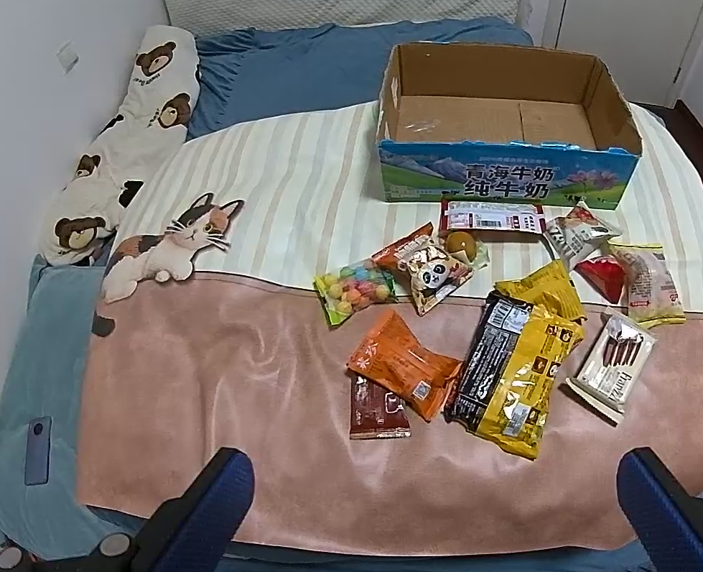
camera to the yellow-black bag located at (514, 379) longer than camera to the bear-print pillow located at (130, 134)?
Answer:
No
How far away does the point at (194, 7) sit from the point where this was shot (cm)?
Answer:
153.3
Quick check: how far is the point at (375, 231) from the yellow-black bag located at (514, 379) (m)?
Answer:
0.284
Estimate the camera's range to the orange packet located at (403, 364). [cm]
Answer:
52.2
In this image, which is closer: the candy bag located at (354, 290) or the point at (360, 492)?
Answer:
point at (360, 492)
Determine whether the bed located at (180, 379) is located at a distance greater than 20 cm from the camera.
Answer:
Yes
